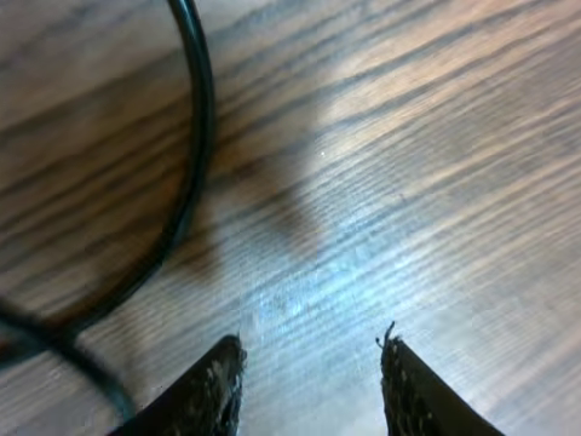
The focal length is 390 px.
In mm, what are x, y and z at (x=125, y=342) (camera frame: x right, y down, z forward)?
(-47, 35, 115)

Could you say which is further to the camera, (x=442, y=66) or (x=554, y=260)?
(x=554, y=260)

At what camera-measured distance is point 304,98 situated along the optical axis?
9.9 cm

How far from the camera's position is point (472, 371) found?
0.483 ft

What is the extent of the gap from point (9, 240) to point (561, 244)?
167 mm

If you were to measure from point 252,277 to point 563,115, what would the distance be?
10.6 cm

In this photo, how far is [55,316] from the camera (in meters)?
0.11

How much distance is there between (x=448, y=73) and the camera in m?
0.10

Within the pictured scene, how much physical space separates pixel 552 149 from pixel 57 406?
168mm

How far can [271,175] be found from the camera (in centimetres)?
10.5

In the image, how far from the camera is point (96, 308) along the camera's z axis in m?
0.11

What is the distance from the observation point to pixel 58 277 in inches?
4.11

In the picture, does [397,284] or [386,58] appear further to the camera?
[397,284]

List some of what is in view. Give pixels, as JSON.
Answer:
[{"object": "cable", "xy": [201, 145]}]

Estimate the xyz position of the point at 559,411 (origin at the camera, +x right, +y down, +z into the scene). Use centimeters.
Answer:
(12.3, 8.8, 16.8)

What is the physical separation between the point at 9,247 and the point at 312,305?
81mm

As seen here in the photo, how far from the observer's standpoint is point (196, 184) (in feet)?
0.33
